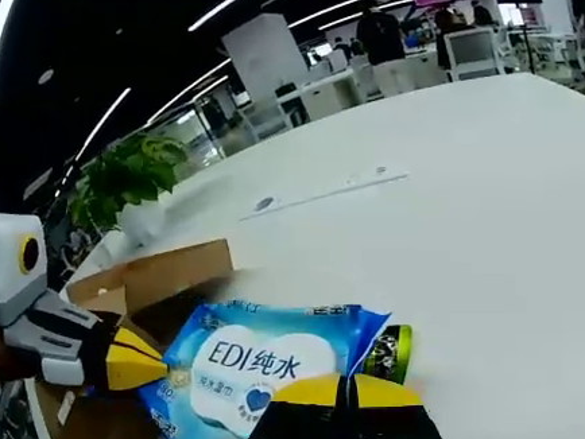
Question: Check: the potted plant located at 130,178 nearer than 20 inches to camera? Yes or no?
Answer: No.

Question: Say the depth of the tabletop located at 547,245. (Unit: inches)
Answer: 6.3 inches.

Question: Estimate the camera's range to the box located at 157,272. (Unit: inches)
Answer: 10.1 inches.

